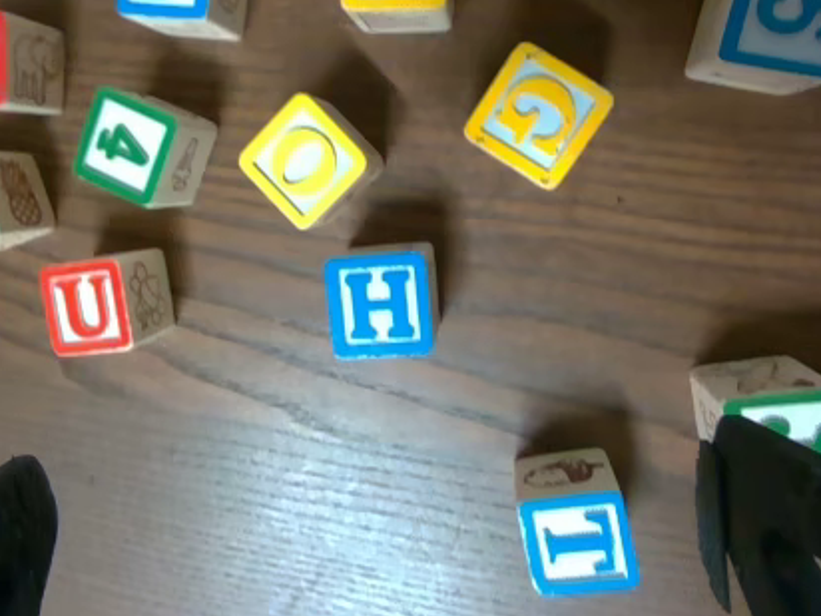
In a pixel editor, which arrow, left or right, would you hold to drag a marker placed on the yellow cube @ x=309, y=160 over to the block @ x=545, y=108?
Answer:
right
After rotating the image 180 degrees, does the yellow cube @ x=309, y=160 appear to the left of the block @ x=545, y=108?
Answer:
no
